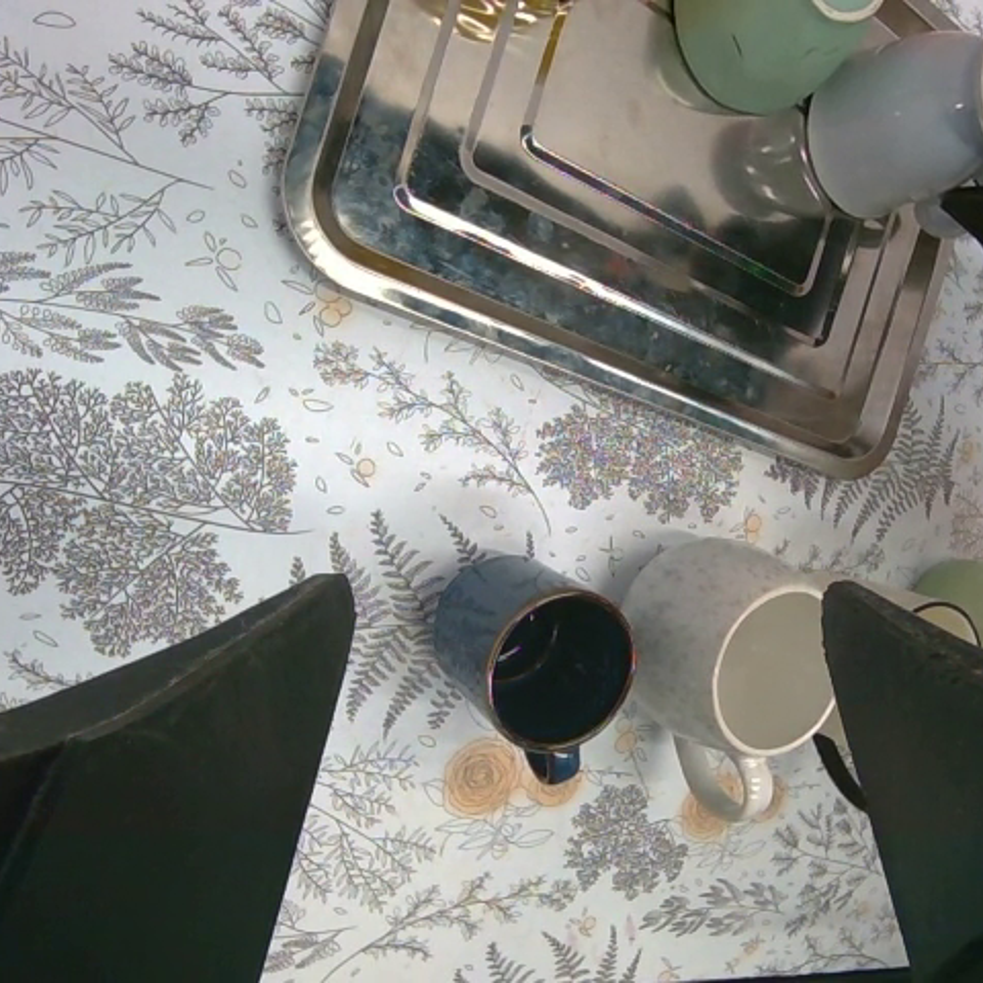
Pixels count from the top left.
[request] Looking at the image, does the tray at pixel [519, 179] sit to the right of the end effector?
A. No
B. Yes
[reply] A
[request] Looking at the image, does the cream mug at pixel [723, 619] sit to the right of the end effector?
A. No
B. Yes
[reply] B
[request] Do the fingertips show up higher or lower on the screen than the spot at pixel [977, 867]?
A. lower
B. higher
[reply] B
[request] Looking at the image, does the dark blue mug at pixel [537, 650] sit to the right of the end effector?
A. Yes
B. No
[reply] B
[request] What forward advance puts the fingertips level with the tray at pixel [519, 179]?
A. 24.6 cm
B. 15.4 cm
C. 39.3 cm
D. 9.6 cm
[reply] A
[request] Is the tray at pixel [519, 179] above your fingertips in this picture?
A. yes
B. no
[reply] A
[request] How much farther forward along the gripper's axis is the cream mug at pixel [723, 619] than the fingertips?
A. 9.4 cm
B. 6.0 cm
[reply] A
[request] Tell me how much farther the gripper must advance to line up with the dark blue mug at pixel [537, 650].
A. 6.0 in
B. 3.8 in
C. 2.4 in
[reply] B
